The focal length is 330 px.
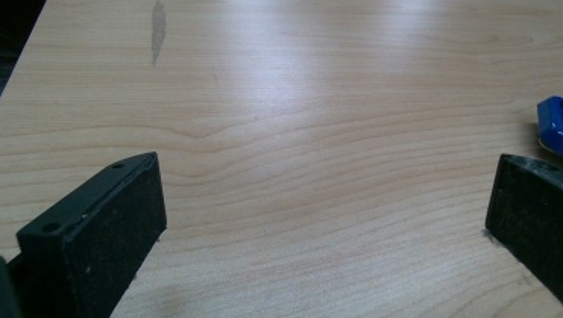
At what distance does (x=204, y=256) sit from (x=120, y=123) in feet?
0.277

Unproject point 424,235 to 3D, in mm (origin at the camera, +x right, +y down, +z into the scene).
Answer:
(63, 34, 142)

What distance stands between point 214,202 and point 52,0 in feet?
0.693

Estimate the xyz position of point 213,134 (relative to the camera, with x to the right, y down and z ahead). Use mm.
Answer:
(-34, -13, 167)

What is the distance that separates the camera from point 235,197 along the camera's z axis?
5.62 inches

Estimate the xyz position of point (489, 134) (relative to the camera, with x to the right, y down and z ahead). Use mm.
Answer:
(129, -16, 200)

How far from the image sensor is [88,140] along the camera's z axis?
154 mm

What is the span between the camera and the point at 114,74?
0.620 feet

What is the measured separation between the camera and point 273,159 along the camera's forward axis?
0.527ft

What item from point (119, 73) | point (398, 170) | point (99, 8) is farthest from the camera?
point (99, 8)

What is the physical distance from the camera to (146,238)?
3.28 inches

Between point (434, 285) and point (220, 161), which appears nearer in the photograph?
point (434, 285)

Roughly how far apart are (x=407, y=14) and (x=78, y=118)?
0.962ft

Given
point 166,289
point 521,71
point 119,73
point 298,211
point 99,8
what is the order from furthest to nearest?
point 521,71 → point 99,8 → point 119,73 → point 298,211 → point 166,289

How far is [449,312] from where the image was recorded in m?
0.120

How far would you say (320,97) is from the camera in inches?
7.91

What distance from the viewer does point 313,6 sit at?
0.292m

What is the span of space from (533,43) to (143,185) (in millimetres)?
379

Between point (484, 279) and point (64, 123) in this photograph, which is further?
point (64, 123)

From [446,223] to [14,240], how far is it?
0.567 feet

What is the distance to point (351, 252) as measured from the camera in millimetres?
132

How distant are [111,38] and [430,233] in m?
0.219
